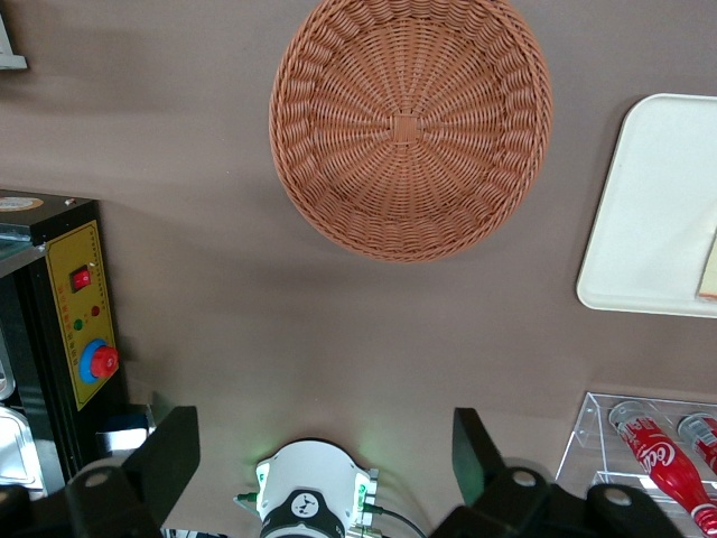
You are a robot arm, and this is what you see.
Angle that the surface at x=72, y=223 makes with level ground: 88 degrees
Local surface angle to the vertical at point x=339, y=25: 32 degrees
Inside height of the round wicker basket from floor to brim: 4.4 centimeters
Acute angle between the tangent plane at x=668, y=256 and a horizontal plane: 1 degree
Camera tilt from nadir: 23 degrees
